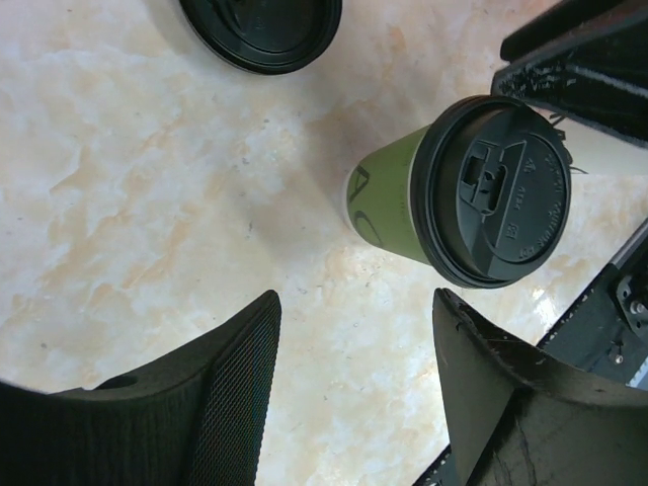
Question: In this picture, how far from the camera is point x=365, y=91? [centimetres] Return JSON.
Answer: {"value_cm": 29.3}

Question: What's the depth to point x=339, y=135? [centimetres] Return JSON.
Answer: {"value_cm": 28.8}

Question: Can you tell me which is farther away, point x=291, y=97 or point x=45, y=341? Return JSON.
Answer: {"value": "point x=291, y=97"}

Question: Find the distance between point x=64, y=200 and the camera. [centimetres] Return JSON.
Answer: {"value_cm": 23.3}

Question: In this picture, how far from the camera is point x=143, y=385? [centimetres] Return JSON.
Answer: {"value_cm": 7.4}

